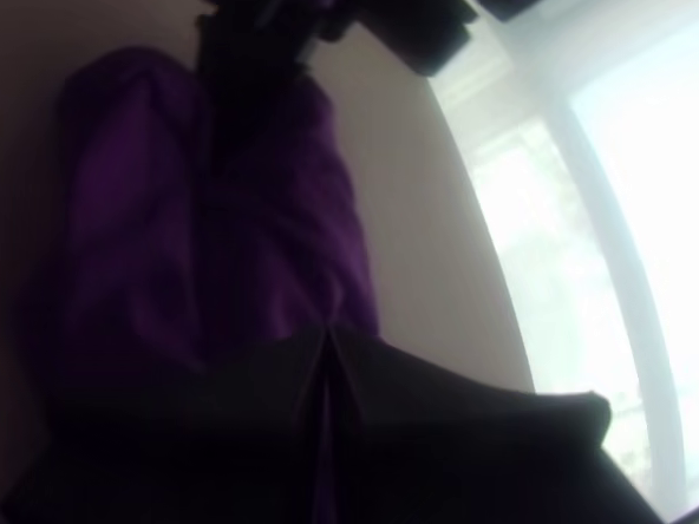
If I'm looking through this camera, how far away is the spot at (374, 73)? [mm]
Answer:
438 mm
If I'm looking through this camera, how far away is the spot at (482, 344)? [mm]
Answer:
384 mm
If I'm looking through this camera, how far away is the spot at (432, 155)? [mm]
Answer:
467 mm
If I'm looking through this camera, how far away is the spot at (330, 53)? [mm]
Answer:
374 mm
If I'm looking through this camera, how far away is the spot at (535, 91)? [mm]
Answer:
626 mm
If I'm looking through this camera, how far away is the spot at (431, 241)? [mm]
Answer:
379 mm
